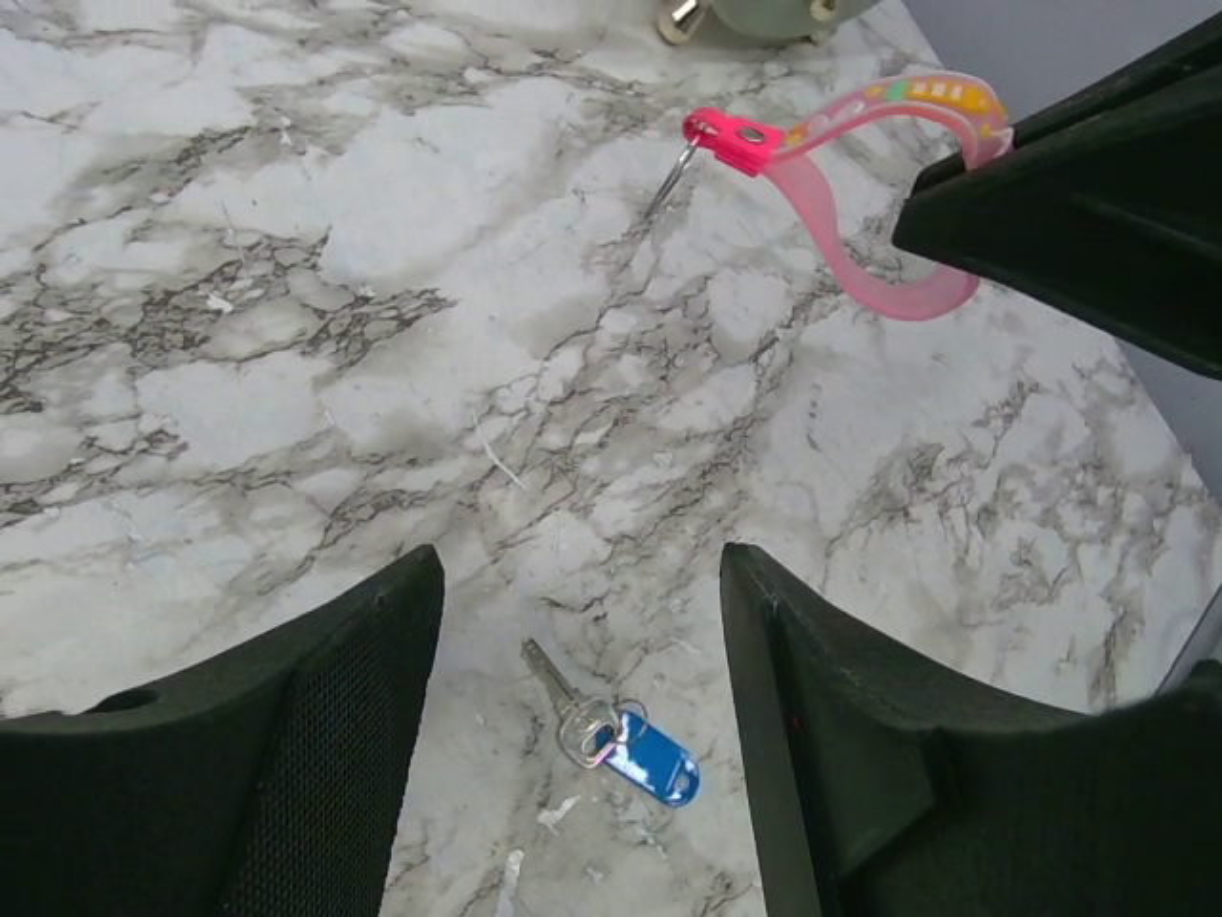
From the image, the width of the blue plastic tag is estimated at 2.2 cm.
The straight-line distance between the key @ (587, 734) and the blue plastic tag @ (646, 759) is 2.6 cm.
